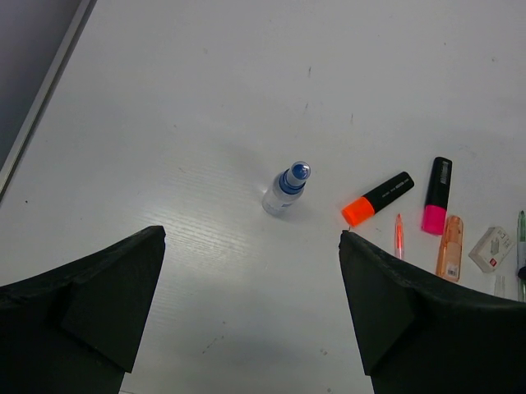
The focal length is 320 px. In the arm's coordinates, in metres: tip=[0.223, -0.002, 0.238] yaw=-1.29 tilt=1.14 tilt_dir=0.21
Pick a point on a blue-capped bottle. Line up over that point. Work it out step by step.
Blue-capped bottle: at (286, 186)
Where the gripper would land: (227, 263)
Error right in the image ≈ 0.046 m
Error up in the image ≈ 0.065 m
Image right, in the arm's axes = (cos(yaw), sin(yaw)) = (cos(-1.29), sin(-1.29)) = (0.277, -0.961)
Image up, in the arm's axes = (-sin(yaw), cos(yaw)) = (0.961, 0.277)
Move = error right × image right + error up × image up = 0.046 × (0.277, -0.961) + 0.065 × (0.961, 0.277) = (0.075, -0.026) m
Goal = tip + move = (0.223, -0.002) + (0.075, -0.026) = (0.298, -0.028) m
Length of the move = √(0.075² + (-0.026)²) = 0.079 m
Lined up to begin with (within 0.02 m)? 0.079 ≥ 0.02, so no
